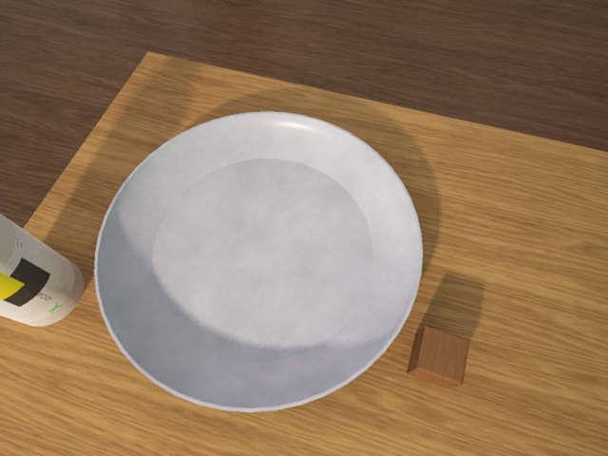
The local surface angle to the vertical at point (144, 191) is 51 deg.
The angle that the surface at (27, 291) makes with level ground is 90 deg.
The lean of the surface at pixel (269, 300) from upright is 90 deg.
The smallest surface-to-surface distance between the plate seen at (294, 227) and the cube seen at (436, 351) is 0.013 meters.
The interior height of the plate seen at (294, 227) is 0.027 meters.
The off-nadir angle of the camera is 27 deg.
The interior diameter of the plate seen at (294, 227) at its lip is 0.256 meters.
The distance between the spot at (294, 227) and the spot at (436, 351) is 0.152 meters.
